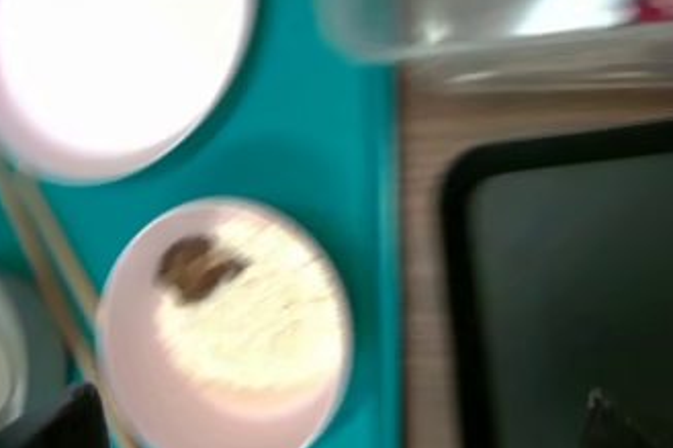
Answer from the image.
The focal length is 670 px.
Direction to move the gripper sideways, away from the teal tray at (293, 148): right.
In the image, the sideways direction toward the small dish at (219, 442) for the gripper is left.
Vertical direction in the photo, the teal tray at (293, 148) to the small dish at (219, 442): down.
